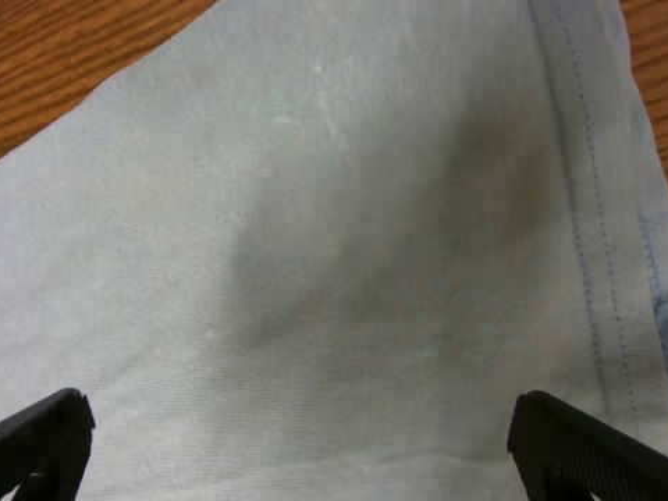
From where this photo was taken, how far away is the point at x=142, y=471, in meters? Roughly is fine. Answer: That's 0.18 meters.
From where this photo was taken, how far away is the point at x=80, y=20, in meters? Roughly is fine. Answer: That's 0.14 meters.
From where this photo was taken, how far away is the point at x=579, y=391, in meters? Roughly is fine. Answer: That's 0.14 meters.
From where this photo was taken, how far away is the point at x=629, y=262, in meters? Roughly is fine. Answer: That's 0.13 meters.
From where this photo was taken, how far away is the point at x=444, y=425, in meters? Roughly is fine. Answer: That's 0.15 meters.
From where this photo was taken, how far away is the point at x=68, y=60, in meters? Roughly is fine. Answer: That's 0.15 meters.
